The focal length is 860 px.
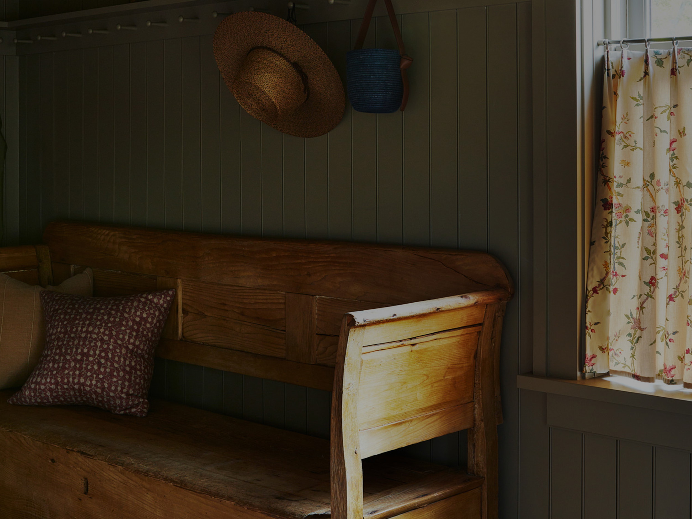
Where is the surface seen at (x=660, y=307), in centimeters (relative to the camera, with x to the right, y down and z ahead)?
(76, 12, 211)

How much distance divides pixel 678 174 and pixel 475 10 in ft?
2.18

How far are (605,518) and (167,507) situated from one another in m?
1.09

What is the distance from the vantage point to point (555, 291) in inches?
85.2

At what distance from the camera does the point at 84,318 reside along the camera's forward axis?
273cm

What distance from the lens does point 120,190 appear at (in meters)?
3.21

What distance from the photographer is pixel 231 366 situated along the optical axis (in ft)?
8.90

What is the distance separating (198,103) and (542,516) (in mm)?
1707

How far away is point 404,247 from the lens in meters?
2.35

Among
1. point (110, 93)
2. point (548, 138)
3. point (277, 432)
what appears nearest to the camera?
point (548, 138)

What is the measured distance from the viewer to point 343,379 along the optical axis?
179cm

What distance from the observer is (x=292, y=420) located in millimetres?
2703

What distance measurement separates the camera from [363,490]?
6.83ft

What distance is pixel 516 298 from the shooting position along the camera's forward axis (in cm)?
223

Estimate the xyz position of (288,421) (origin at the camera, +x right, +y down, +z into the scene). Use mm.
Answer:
(-184, 514, 2715)

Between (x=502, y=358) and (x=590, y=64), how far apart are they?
2.54ft

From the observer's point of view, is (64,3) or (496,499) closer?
(496,499)

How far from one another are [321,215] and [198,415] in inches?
30.5

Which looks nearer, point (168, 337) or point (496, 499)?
point (496, 499)

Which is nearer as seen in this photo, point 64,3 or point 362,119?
point 362,119

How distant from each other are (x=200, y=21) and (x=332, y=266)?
103 centimetres

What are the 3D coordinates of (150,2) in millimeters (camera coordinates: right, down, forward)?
(-672, -881, 2921)

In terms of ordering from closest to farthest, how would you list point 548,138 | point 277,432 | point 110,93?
point 548,138 < point 277,432 < point 110,93
